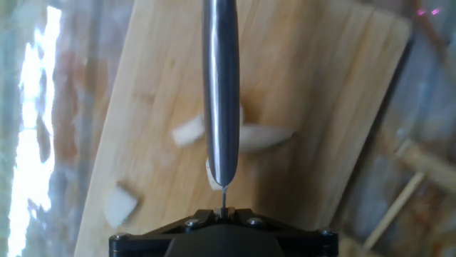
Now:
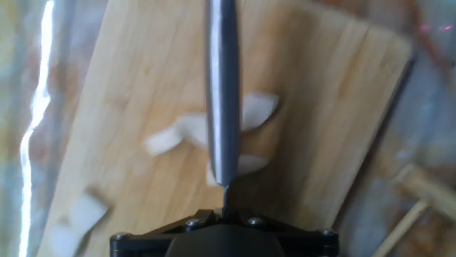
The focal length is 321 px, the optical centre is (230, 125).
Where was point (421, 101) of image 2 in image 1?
[419, 76]
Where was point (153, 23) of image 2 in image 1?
[175, 18]
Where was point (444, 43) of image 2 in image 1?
[437, 22]
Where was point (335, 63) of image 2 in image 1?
[342, 45]
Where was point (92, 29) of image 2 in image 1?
[117, 27]
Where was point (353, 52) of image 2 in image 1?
[357, 35]
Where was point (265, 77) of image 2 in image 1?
[279, 62]
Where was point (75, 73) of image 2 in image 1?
[104, 68]
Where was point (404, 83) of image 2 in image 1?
[403, 61]
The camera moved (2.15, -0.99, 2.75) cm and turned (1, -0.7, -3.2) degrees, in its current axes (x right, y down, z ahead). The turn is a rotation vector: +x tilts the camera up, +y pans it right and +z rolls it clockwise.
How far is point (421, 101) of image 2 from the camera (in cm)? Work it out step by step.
Match in image 1: (419, 76)
Lens distortion: small
Without the rotation = (419, 76) rotated by (-1, 0.7, 3.2) degrees = (426, 92)
Shift in y = 92 − 101 = -9 px, too small to triangulate
Depth ≈ 27.3 cm
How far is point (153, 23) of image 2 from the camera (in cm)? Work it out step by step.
Match in image 1: (175, 18)
Lens distortion: small
Without the rotation = (175, 18) rotated by (-1, 0.7, 3.2) degrees = (185, 22)
Shift in x = 185 − 153 = 32 px
Pixels from centre = 185 − 230 = -45 px
Depth = (focal length × move right − pixels from centre × move ahead) ÷ shift = (321 × 2.15 − (-45) × 2.75) ÷ 32 = (690.15 − (-123.75)) ÷ 32 = 813.9 ÷ 32 = 25.4 cm
